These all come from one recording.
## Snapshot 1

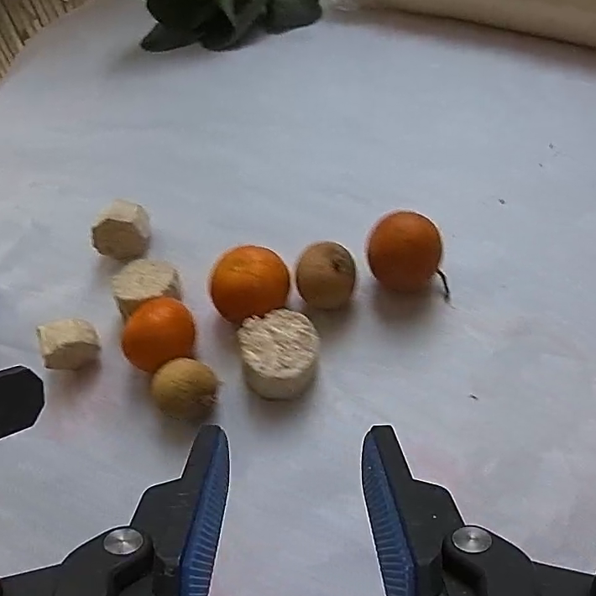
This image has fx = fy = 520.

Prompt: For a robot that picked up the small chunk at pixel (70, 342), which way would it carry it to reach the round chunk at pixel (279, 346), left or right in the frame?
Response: Right

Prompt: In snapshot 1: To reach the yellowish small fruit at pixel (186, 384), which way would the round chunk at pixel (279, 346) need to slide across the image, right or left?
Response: Left

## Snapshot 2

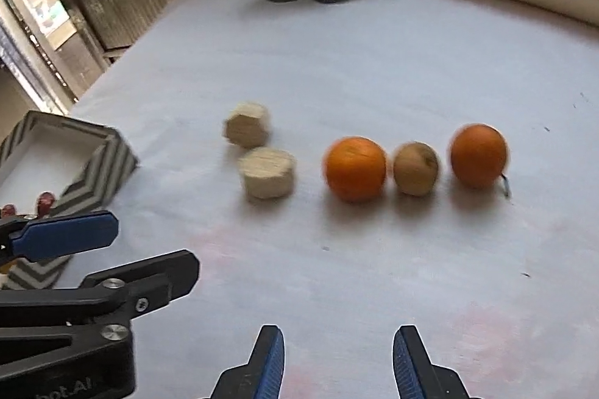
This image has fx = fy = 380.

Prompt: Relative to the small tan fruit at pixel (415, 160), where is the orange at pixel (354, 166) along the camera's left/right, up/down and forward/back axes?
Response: Left: 0.029 m, down: 0.003 m and forward: 0.004 m

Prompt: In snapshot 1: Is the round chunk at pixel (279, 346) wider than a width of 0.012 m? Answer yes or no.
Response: Yes

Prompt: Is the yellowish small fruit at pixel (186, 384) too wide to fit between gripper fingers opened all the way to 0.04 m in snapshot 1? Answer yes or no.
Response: No

